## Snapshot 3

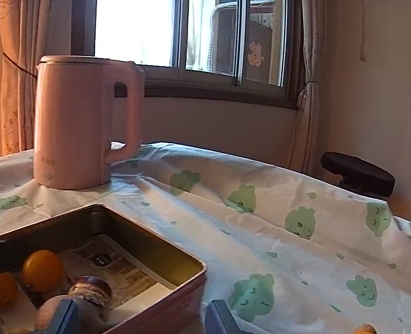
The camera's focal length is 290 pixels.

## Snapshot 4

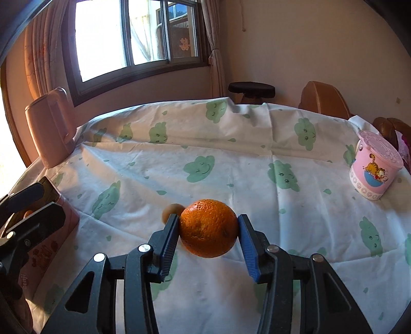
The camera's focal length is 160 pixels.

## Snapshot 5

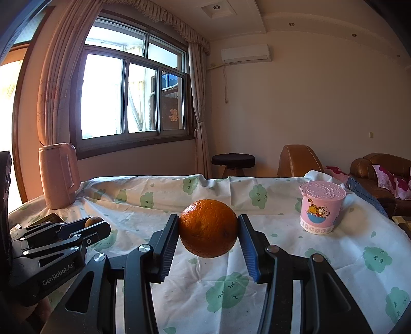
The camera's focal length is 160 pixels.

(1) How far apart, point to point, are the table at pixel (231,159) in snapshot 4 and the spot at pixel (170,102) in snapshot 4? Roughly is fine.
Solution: Best guess: 20 centimetres.
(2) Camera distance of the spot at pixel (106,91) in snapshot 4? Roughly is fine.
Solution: Approximately 93 centimetres.
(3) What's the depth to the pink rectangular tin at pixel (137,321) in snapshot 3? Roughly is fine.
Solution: 15 centimetres.
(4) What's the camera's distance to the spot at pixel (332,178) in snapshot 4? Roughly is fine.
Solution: The camera is 20 centimetres from the spot at pixel (332,178) in snapshot 4.
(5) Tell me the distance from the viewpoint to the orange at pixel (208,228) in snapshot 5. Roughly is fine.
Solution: That's 10 centimetres.
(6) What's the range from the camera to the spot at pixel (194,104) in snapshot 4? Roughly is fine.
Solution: I'd say 30 centimetres.
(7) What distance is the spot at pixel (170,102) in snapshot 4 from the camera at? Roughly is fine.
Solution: The camera is 32 centimetres from the spot at pixel (170,102) in snapshot 4.
